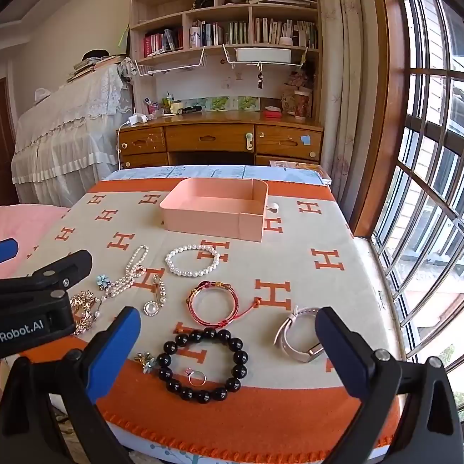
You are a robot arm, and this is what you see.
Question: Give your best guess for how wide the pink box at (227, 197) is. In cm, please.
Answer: 18.7cm

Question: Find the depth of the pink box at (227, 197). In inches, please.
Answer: 17.5in

